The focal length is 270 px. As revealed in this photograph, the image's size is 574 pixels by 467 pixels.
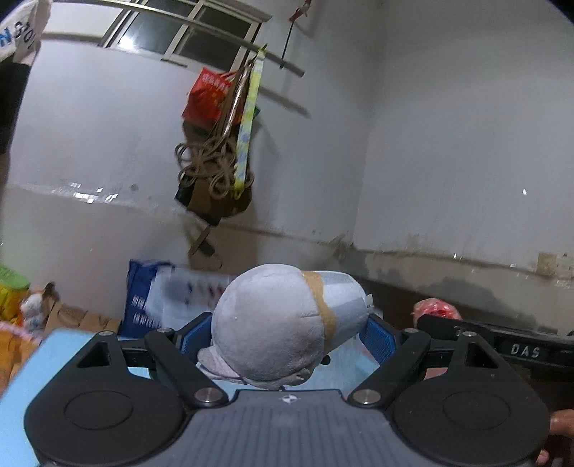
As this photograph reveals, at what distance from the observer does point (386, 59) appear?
4.853 ft

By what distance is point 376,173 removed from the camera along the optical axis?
1479 millimetres

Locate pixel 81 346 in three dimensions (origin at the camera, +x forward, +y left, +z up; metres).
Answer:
(0.295, 0.301, -0.136)

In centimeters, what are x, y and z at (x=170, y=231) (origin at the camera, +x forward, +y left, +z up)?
(103.4, 47.4, 9.3)

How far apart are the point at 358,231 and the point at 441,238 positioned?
21.36 inches

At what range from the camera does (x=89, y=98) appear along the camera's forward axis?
0.743 metres

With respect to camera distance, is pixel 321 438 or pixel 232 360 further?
pixel 232 360

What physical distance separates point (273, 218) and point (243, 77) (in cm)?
68.2

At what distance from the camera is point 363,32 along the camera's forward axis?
143.2 centimetres

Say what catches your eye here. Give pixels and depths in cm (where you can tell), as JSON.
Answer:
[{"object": "yellow strap", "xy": [246, 129], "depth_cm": 86.9}, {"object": "grey plush toy", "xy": [276, 323]}]

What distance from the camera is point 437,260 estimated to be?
1088 millimetres

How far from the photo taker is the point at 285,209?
51.89 inches

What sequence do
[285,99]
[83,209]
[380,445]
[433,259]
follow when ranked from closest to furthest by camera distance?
[380,445] → [83,209] → [433,259] → [285,99]

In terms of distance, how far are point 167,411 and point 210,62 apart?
1.455m

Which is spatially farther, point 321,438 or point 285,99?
point 285,99

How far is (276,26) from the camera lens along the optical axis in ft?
3.759

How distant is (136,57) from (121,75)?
0.117 m

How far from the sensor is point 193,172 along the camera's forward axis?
86.0cm
